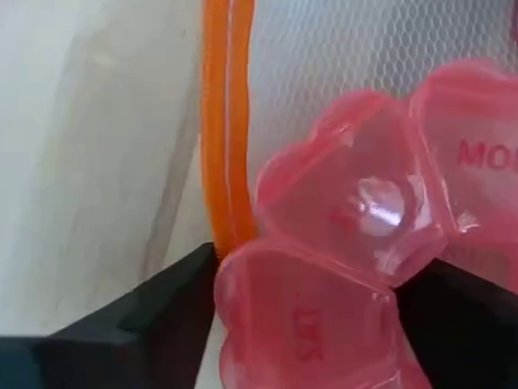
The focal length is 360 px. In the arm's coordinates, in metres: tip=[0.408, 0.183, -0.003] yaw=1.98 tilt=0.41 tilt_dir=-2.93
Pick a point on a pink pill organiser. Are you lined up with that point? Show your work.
Pink pill organiser: pixel (365, 225)
Going straight down, the gripper lands at: (303, 254)
Gap right in the image ≈ 0.010 m
Gap up in the image ≈ 0.010 m
Image right, in the arm's axes = (cos(yaw), sin(yaw)) = (cos(1.98), sin(1.98)) = (-0.398, 0.917)
Image up, in the arm's axes = (-sin(yaw), cos(yaw)) = (-0.917, -0.398)
Move = gap right × image right + gap up × image up = 0.010 × (-0.398, 0.917) + 0.010 × (-0.917, -0.398) = (-0.013, 0.005) m
Goal = tip + move = (0.408, 0.183) + (-0.013, 0.005) = (0.395, 0.188) m
Distance to move = √((-0.013)² + 0.005²) = 0.014 m
Lined up (within 0.02 m)? 0.014 < 0.02, so yes
